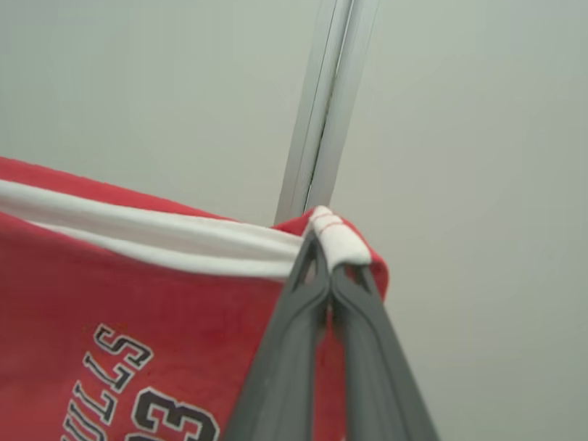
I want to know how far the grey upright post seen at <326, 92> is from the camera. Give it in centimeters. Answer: 47.7 centimeters
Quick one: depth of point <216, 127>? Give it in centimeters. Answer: 51.3 centimeters
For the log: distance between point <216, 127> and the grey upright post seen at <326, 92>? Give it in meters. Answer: 0.161 meters
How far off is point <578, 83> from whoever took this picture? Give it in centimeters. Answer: 39.1 centimeters
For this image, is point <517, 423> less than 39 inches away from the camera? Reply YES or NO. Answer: YES
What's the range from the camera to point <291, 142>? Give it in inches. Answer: 19.4 inches
